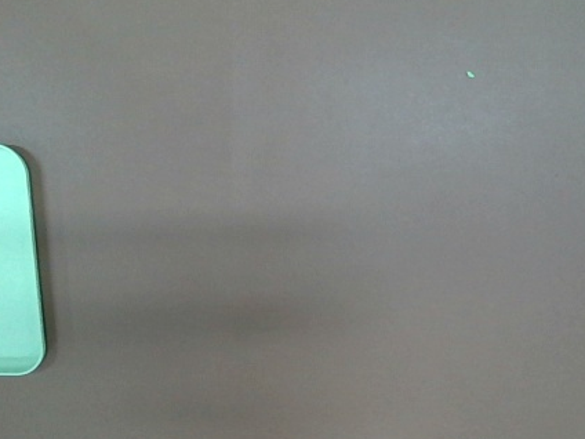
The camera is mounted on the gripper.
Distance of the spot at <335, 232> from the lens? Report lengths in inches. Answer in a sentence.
The distance from the camera to the spot at <335, 232> is 23.4 inches.

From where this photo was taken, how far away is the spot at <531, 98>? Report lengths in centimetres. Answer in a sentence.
The spot at <531, 98> lies at roughly 56.0 centimetres from the camera.

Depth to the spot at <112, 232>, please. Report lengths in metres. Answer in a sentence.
From the lens, the spot at <112, 232> is about 0.618 metres away.

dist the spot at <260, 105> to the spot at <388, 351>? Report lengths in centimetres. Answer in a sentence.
The direct distance between the spot at <260, 105> and the spot at <388, 351> works out to 31.1 centimetres.

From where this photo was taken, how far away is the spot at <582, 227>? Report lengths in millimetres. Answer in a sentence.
The camera sees the spot at <582, 227> at a depth of 569 millimetres.

